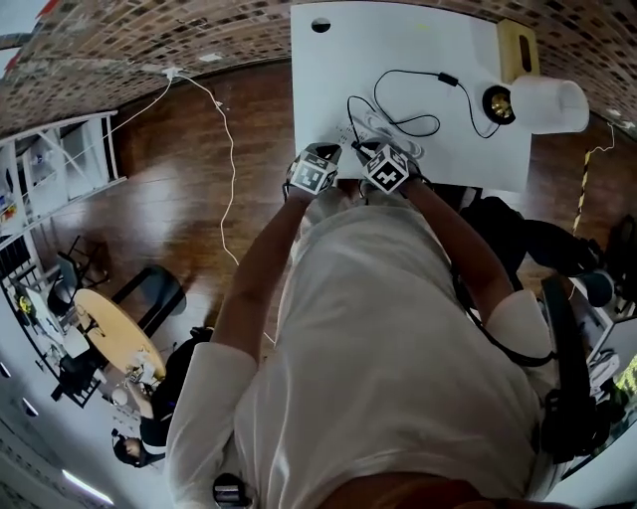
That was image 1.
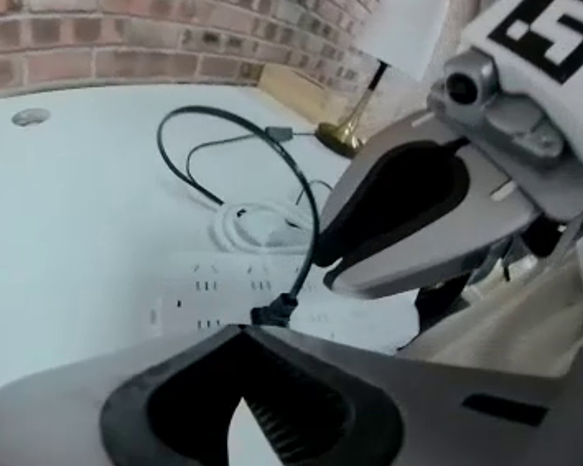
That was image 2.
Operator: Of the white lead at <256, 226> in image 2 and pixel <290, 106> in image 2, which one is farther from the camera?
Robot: Pixel <290, 106> in image 2
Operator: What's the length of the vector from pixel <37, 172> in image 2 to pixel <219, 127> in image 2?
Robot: 29.0 cm
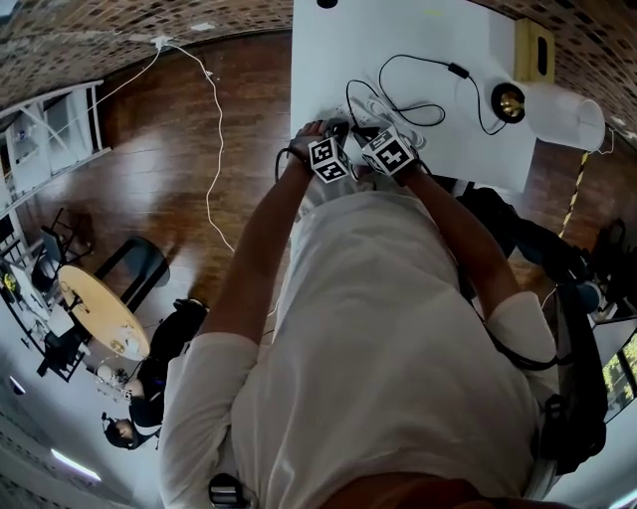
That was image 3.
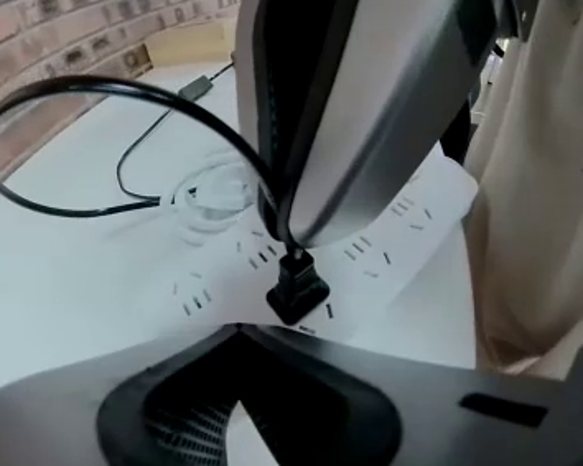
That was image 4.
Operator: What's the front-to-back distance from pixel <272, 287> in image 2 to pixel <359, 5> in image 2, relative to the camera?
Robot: 49.9 cm
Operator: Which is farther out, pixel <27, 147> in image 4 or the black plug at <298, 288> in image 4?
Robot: Pixel <27, 147> in image 4
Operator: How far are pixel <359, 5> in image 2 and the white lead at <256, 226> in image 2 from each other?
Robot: 98.1 cm
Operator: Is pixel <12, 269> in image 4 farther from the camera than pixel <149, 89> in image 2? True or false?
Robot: False
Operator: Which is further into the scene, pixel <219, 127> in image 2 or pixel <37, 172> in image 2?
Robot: Pixel <219, 127> in image 2
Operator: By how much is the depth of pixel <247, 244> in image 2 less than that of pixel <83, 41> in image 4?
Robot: 7.6 cm
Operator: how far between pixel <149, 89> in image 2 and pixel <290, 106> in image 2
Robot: 36.5 cm
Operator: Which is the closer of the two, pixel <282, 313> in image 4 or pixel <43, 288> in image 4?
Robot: Pixel <282, 313> in image 4
